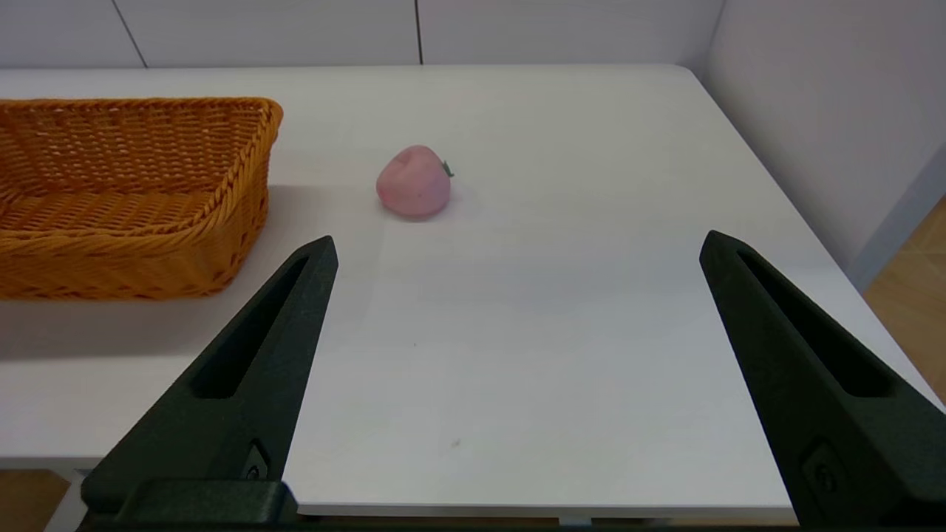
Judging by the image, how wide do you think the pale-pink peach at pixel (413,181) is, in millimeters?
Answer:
63 millimeters
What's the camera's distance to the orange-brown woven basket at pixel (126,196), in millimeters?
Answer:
447 millimeters
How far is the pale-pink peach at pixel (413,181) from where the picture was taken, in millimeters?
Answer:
406 millimeters
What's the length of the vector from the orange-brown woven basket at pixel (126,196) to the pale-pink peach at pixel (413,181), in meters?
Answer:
0.280 meters
